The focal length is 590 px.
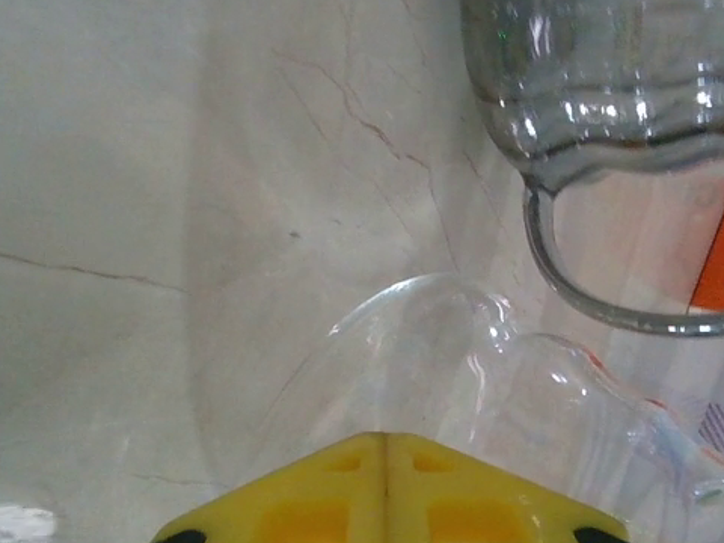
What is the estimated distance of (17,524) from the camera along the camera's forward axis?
9.4 cm

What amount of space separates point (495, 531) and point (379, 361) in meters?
0.083

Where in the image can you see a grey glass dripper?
(662, 14)

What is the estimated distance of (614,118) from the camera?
12.4 cm

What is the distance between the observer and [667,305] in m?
0.402

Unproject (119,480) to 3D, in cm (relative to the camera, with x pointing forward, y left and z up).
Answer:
(10.5, 4.2, -3.6)

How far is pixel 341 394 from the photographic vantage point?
0.147 meters

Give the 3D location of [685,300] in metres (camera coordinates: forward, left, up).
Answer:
(0.445, -0.248, -0.023)

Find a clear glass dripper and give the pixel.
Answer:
(451,346)

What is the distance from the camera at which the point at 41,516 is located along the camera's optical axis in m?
0.096

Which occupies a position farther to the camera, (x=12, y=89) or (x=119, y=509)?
(x=119, y=509)

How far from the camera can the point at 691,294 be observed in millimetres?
456

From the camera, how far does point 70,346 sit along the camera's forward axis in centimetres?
9.1

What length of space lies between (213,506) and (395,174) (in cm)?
8.7

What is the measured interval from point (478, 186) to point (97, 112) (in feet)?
0.359

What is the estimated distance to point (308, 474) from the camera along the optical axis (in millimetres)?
77

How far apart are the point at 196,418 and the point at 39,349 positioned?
35mm

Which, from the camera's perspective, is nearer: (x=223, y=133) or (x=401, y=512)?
(x=401, y=512)

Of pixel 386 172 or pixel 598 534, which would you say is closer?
pixel 598 534
